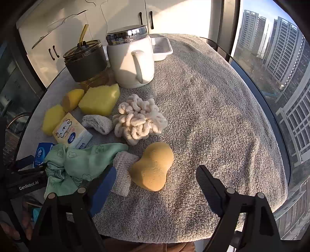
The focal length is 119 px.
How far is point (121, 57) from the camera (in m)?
0.16
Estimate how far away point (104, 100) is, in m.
0.18
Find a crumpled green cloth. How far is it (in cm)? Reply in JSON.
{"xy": [81, 163], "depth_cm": 12.0}
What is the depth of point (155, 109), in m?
0.16
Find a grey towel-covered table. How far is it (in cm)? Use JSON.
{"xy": [213, 101], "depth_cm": 19.5}
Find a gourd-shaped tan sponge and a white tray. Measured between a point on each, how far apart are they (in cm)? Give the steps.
Gourd-shaped tan sponge: pixel (153, 167), depth: about 11.2 cm
White tray: pixel (161, 48), depth: about 32.9 cm
Difference across the image: about 32.6 cm
Depth difference = 32.9 - 11.2 = 21.7 cm
Straight-line distance = sqrt(difference across the image^2 + depth difference^2) = sqrt(32.6^2 + 21.7^2) = 39.2 cm
